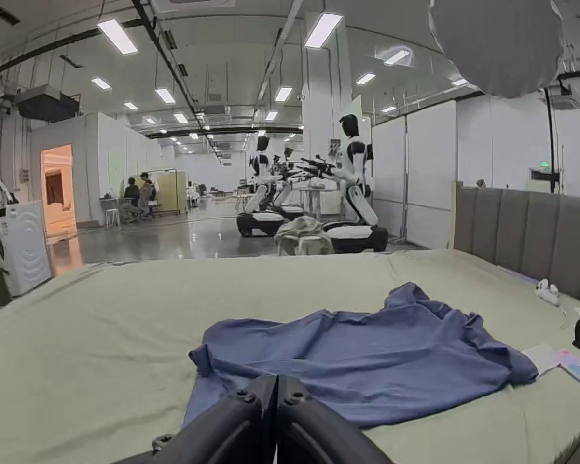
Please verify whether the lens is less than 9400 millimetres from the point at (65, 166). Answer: yes
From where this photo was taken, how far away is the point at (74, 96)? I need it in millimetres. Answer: about 5279 millimetres
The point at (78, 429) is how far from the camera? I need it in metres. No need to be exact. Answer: about 0.23 metres
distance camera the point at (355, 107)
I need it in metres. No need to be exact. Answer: about 3.78 metres
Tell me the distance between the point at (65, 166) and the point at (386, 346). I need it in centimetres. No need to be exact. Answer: about 843 centimetres
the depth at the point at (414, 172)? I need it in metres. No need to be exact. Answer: about 3.37 metres
